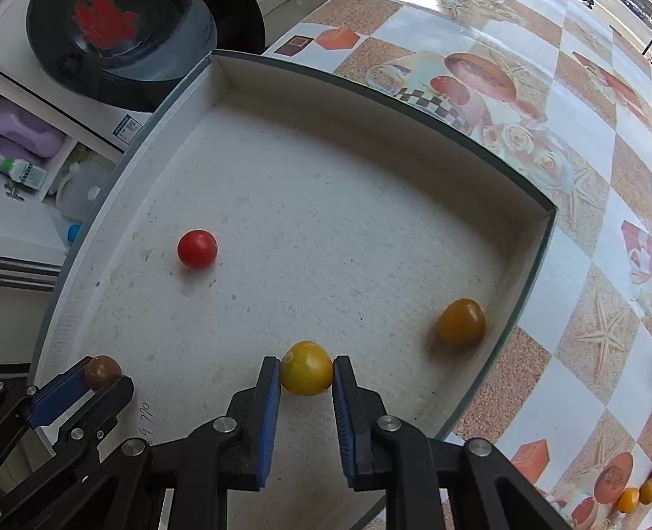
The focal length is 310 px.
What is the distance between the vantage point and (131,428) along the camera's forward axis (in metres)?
0.14

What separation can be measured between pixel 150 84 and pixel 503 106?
674 mm

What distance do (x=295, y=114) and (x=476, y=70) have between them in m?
0.13

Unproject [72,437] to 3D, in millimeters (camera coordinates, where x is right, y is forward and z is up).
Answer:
(-109, 80, -73)

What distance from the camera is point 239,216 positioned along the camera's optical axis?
0.508 ft

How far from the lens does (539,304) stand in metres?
0.13

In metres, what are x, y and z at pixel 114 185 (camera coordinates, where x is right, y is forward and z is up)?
(-0.121, 0.141, 0.049)

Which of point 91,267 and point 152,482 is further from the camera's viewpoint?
point 91,267

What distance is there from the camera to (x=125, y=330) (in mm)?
152

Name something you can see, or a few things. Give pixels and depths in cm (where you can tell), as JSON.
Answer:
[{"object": "brown tomato", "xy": [103, 372], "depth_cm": 12.3}, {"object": "red tomato", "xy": [196, 248], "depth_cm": 13.6}, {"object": "patterned tablecloth", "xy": [583, 199]}, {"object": "orange tomato", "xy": [461, 321], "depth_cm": 11.8}, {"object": "shallow white foam tray", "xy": [361, 100], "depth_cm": 13.4}, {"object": "yellow tomato", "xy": [307, 369], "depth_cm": 11.1}]

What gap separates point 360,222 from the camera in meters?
0.15

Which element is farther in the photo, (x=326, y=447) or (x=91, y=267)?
(x=91, y=267)

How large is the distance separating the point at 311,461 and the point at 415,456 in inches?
3.51

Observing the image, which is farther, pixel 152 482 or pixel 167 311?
pixel 167 311

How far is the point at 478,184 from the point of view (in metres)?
0.13

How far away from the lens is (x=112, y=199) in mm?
145

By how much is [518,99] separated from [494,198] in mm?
94

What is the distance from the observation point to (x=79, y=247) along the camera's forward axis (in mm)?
137
